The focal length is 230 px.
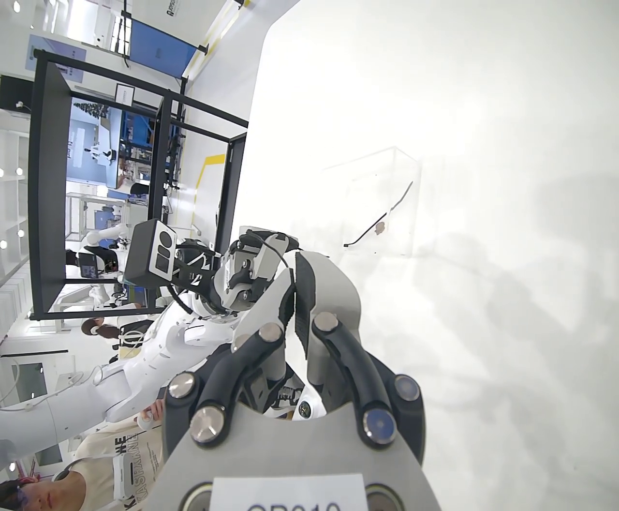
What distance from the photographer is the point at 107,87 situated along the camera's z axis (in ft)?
9.551

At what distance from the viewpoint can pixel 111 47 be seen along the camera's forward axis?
10.383ft

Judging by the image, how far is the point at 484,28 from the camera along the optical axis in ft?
0.559

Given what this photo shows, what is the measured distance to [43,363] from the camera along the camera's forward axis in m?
3.014

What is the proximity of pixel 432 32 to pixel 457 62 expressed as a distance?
5.2 centimetres

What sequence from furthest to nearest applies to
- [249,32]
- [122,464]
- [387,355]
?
1. [249,32]
2. [122,464]
3. [387,355]

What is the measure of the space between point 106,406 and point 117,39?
15.854ft

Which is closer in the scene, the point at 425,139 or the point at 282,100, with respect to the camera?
the point at 425,139

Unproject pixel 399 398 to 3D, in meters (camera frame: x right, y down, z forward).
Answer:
(0.028, 0.041, 0.065)

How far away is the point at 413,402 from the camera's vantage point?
64 millimetres

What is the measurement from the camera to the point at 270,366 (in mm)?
78

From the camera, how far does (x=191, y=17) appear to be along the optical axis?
2672mm

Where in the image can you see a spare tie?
[399, 198]

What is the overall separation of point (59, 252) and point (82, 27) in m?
4.474

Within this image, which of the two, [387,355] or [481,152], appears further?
[387,355]

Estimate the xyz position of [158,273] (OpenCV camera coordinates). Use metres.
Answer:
(-0.139, 0.020, 0.233)

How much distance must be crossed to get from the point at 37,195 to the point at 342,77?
829 mm

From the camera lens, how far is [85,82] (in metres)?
2.803
